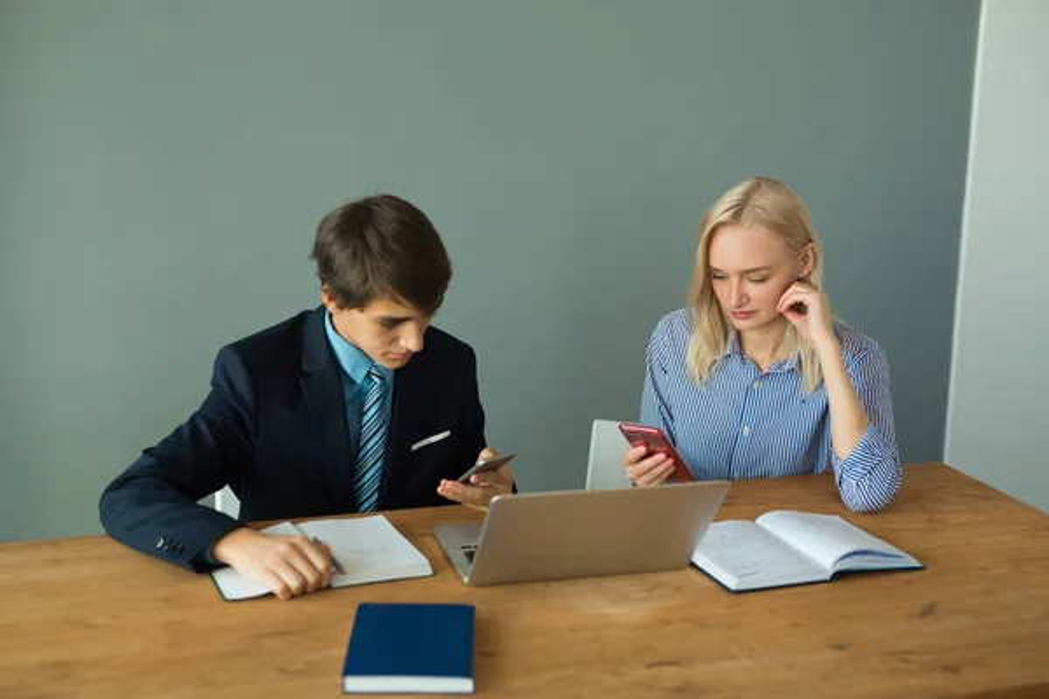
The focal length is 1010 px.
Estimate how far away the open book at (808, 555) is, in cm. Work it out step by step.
Endpoints: (692, 557), (922, 567)
Physical size ≈ 39.2 cm
Size in the image = sqrt((922 - 692)^2 + (567 - 557)^2) = 230 px
Distance from the camera = focal length * physical size / size in the image = 1010 * 39.2 / 230 = 172.1 cm
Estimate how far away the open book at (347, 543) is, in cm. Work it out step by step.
Endpoints: (211, 576), (419, 550)
Physical size ≈ 35.0 cm
Size in the image = sqrt((419 - 211)^2 + (576 - 550)^2) = 210 px
Distance from the camera = focal length * physical size / size in the image = 1010 * 35.0 / 210 = 168.3 cm
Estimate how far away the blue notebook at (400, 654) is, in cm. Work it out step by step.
Endpoints: (346, 649), (473, 649)
Physical size ≈ 16.8 cm
Size in the image = 473 - 346 = 127 px
Distance from the camera = focal length * physical size / size in the image = 1010 * 16.8 / 127 = 133.6 cm
